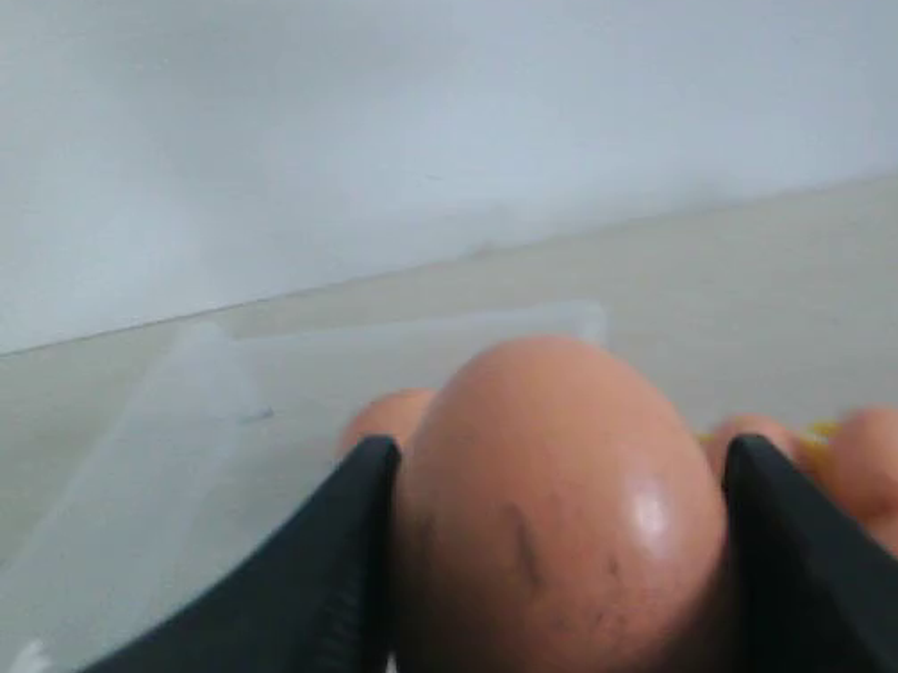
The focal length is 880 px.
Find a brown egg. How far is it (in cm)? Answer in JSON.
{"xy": [561, 552], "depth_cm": 8.3}
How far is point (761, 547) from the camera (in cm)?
10.1
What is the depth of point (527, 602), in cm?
8.2
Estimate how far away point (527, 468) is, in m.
0.088
